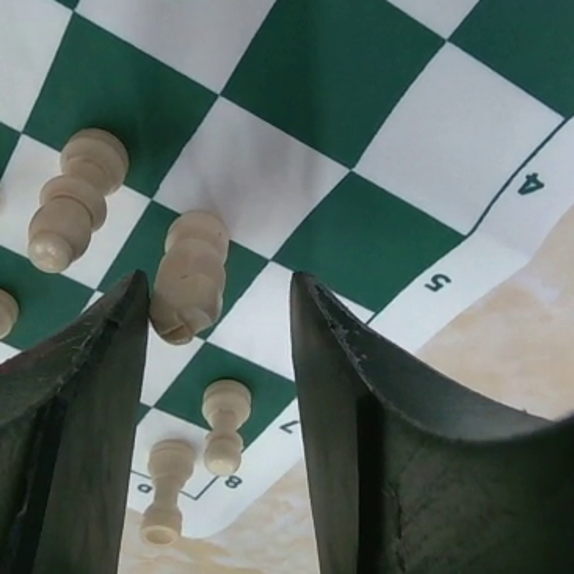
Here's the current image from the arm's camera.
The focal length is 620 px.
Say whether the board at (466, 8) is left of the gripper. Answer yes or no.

No

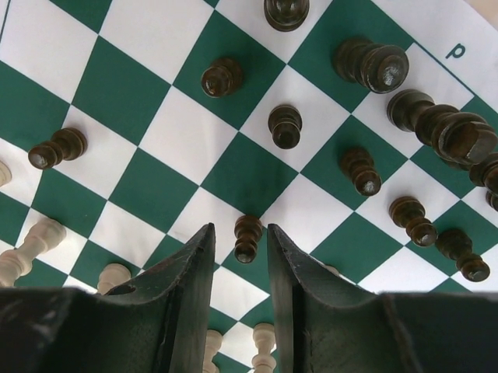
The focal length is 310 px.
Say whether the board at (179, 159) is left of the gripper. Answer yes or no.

Yes

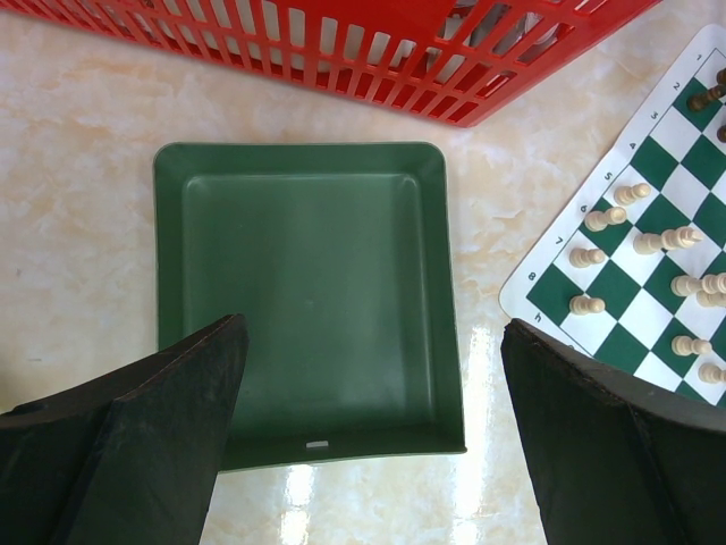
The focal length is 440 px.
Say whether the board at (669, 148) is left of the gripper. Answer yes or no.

No

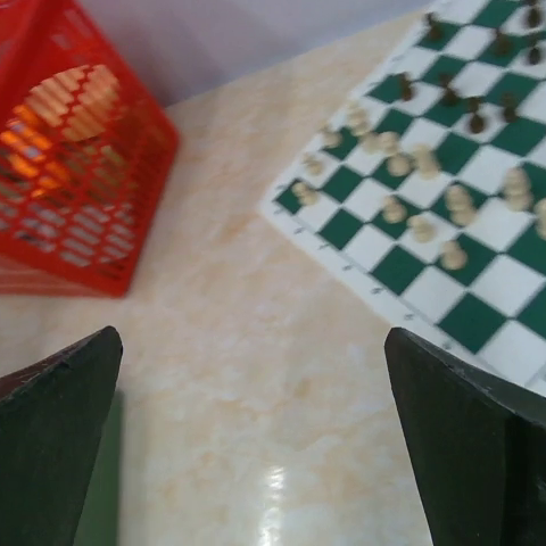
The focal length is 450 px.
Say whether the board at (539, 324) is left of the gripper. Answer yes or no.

No

